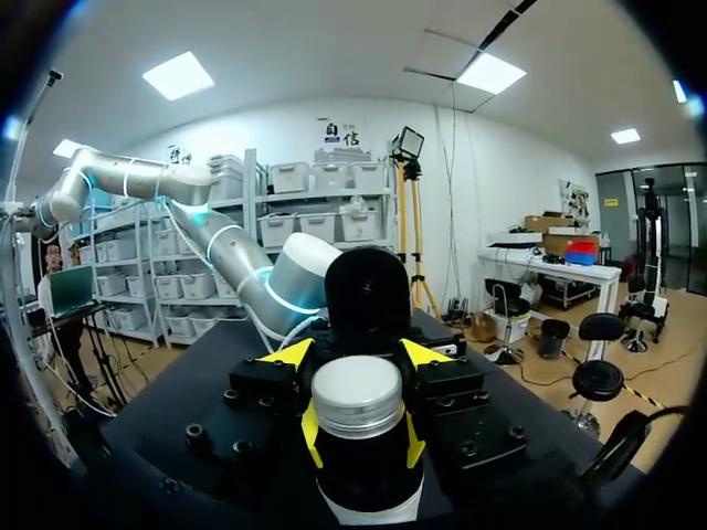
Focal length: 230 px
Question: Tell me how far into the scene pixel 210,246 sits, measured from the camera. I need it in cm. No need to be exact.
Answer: 39

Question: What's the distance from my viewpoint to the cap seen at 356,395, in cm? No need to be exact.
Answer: 8

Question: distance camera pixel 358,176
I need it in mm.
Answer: 1799

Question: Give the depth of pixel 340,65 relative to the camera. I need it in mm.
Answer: 1581

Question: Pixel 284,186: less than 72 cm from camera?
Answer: nope

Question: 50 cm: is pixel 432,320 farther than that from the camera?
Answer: yep

